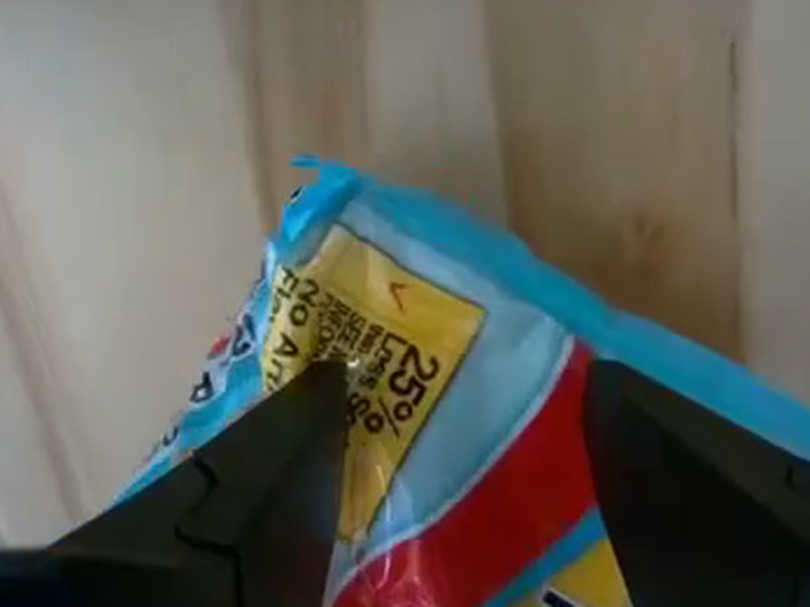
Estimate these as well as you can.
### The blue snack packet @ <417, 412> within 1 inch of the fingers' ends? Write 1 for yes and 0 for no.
1

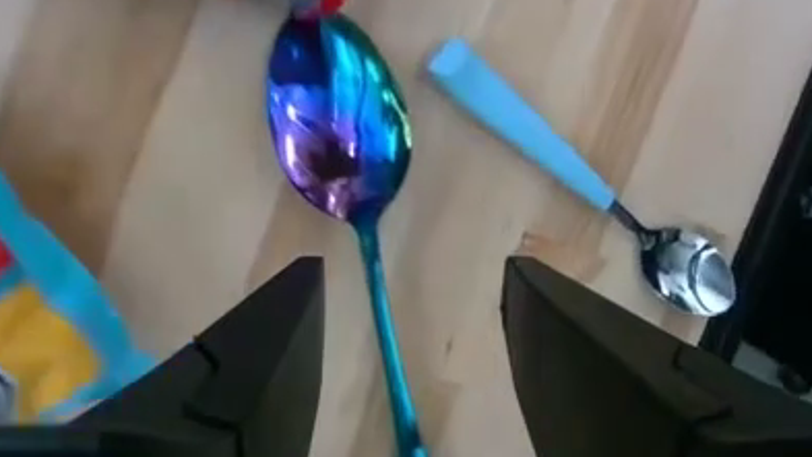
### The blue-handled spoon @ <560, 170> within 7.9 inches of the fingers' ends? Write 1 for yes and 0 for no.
1

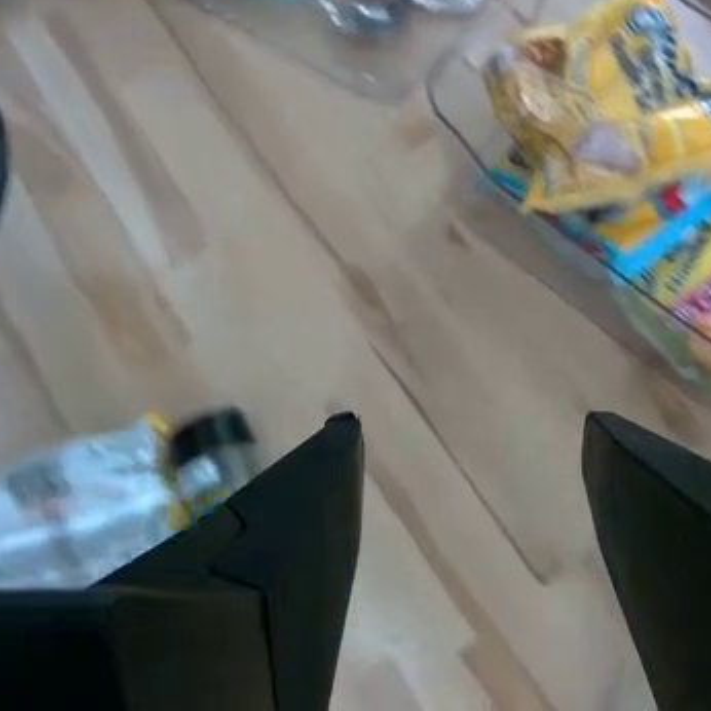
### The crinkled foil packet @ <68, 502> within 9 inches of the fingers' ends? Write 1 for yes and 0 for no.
0

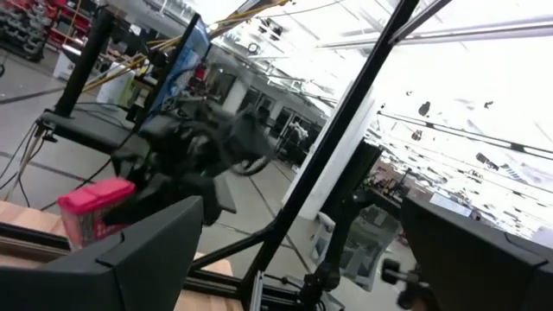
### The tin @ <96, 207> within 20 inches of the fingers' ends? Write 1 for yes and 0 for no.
1

